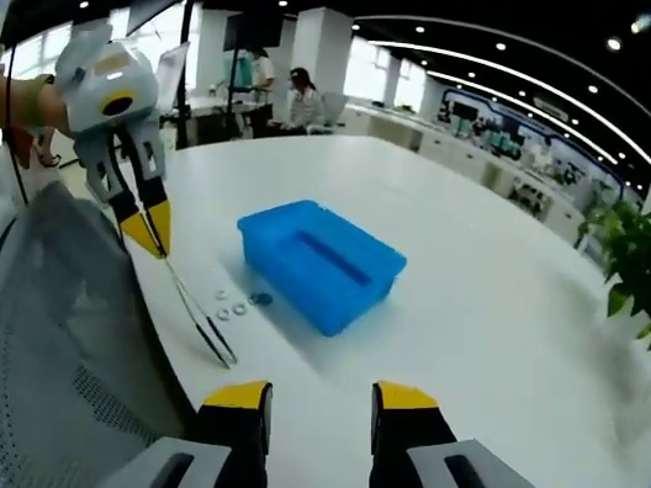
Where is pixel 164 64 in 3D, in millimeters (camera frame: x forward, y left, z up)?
(642, 575, 670)

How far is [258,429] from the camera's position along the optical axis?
64 millimetres

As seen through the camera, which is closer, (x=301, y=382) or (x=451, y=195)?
(x=301, y=382)

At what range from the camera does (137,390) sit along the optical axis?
159 mm

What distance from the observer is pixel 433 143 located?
2489mm

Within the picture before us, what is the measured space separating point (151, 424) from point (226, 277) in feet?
0.604

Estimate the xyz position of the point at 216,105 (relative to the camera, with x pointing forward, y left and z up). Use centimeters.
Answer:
(184.5, 91.1, 119.5)

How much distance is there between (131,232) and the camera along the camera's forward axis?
6.62 inches

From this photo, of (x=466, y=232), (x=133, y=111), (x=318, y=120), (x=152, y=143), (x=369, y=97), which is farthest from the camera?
(x=369, y=97)

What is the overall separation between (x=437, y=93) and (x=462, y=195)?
6436mm

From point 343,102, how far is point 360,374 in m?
2.482

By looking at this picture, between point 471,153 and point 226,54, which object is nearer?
point 226,54

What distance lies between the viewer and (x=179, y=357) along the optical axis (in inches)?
7.47

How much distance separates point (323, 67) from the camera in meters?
3.364

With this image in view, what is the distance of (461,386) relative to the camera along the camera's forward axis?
211 millimetres

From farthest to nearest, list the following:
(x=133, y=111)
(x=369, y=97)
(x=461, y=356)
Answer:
(x=369, y=97) → (x=461, y=356) → (x=133, y=111)

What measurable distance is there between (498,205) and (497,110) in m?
5.348

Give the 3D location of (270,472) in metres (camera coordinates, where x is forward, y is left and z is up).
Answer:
(0.129, 0.038, -0.162)

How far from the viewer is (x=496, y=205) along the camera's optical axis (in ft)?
2.529

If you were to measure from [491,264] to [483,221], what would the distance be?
22.7 centimetres

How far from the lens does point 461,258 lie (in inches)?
16.43

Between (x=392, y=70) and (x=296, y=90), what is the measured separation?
4.591m

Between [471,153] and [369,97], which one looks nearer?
[471,153]
